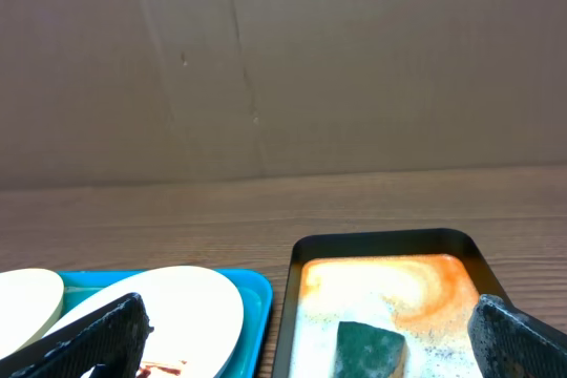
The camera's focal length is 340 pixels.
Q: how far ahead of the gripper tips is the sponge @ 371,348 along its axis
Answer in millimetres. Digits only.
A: 111
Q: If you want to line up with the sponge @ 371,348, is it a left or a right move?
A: right
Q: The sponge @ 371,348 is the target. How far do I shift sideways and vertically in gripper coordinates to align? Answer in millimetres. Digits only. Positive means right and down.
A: 47, 145
